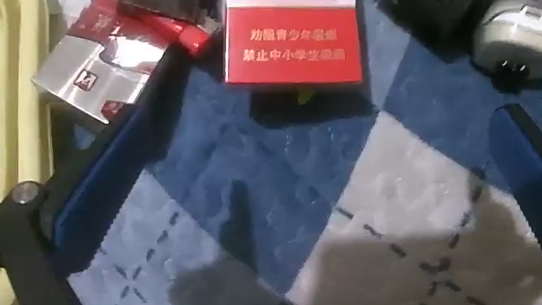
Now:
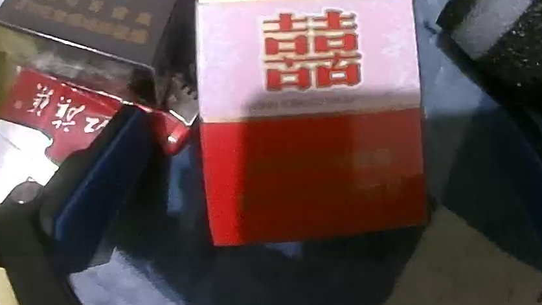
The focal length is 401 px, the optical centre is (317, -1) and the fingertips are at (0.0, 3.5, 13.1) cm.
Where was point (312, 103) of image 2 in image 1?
out of view
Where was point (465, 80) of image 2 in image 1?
[398, 30]
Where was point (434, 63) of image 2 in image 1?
[377, 18]
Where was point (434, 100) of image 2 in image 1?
[377, 41]
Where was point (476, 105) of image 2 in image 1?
[406, 46]
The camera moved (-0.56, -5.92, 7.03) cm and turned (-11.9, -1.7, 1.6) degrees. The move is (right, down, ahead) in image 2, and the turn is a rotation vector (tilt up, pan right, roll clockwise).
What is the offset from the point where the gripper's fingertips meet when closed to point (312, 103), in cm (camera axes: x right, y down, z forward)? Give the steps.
In image 1: out of view, so can't triangulate
Depth ≈ 9.4 cm
Right of the camera = (x - centre x) * depth / focal length = (312 - 317) * 9.4 / 401 = -0.1 cm
Down from the camera = (y - centre y) * depth / focal length = (103 - (-1)) * 9.4 / 401 = 2.4 cm
Offset = (right, down, depth) - fingertips = (-0.1, 2.4, 9.4) - (0.0, 3.5, 13.1) = (-0.1, -1.1, -3.7) cm
Is that point where the fingertips would close? no
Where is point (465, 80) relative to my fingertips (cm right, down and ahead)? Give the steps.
In image 1: (398, 30)
Lens distortion: small
Corrected for the turn = (398, 30) rotated by (11.9, 1.7, -1.6) degrees = (411, -56)
Shift in y = -56 - 80 = -136 px
Pixels from centre = -56 - (-1) = -55 px
Depth = (focal length * move down - pixels from centre * move ahead) / shift = (401 * (-5.92) - (-55) * 7.03) / (-136) = (-2373.92 - (-386.65)) / (-136) = -1987.27 / (-136) = 14.6 cm
Right of the camera ≈ 5.7 cm
Down from the camera ≈ 3.2 cm
Offset = (right, down, depth) - fingertips = (5.7, 3.2, 14.6) - (0.0, 3.5, 13.1) = (5.7, -0.3, 1.5) cm
Is that point where the fingertips would close? no
